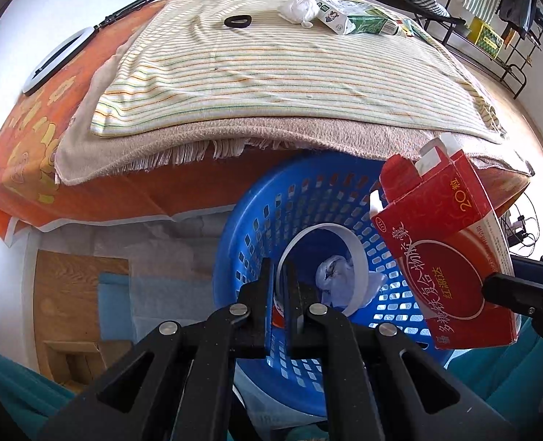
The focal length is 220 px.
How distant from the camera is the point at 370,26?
197 millimetres

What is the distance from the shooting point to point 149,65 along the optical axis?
0.516 feet

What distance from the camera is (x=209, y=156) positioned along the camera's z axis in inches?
5.68

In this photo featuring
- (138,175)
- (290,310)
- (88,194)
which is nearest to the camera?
(290,310)

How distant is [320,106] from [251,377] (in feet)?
0.644

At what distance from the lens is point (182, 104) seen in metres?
0.138

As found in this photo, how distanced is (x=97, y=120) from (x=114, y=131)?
23 mm

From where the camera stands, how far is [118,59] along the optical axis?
0.174 metres

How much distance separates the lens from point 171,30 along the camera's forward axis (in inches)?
7.77

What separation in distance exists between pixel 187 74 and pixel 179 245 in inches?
12.52

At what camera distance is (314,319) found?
7.3cm

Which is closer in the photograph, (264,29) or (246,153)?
(246,153)

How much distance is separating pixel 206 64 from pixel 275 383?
0.878 feet

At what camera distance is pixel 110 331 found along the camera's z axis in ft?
1.101

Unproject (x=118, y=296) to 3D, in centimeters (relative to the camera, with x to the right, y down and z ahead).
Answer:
(-31.4, 16.1, 36.7)

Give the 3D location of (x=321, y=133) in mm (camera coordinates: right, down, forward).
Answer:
(33, -58, 139)

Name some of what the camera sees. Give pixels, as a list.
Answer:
- box [454,266]
- thin white ring [362,266]

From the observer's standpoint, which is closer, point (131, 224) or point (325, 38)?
point (325, 38)
